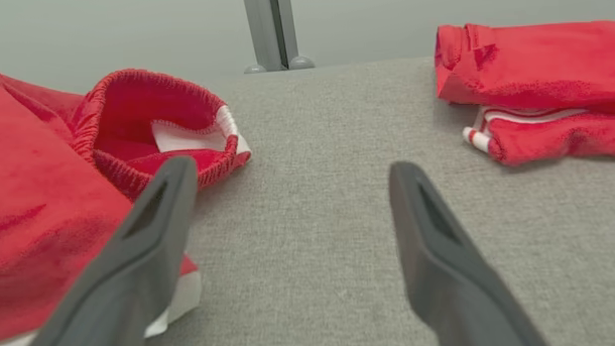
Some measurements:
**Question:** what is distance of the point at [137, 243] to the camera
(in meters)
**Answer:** Approx. 0.082 meters

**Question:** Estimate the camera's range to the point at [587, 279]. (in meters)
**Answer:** Approx. 0.213 meters

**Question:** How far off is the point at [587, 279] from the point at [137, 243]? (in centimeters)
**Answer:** Approx. 19.9 centimeters

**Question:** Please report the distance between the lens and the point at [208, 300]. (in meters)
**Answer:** Approx. 0.227 meters

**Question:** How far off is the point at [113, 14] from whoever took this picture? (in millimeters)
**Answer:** Approx. 711 millimeters

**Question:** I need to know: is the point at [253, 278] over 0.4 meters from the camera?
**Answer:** No

